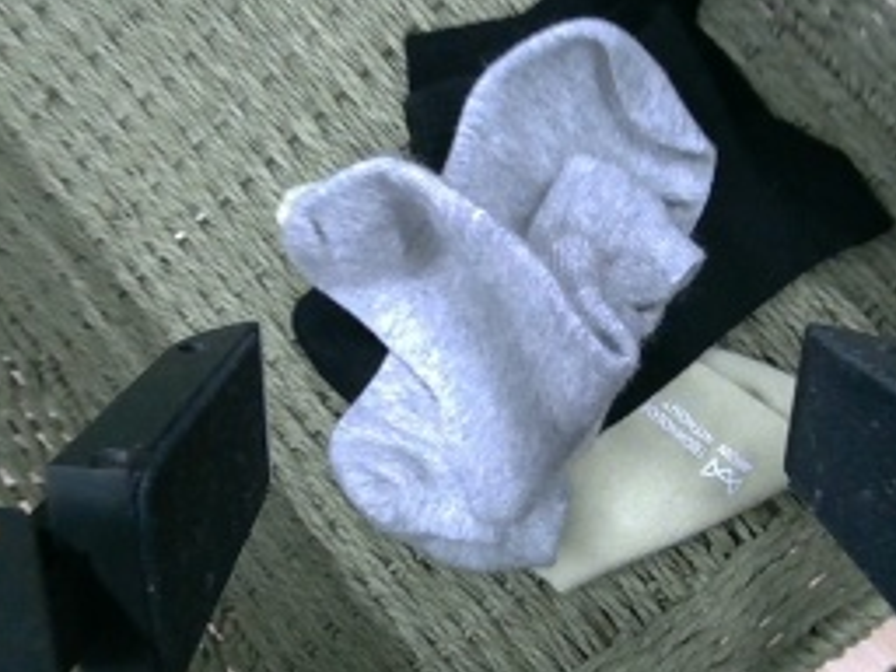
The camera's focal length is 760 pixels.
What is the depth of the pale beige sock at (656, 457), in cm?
20.7
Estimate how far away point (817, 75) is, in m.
0.22
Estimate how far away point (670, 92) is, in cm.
18.2
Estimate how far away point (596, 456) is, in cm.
20.9
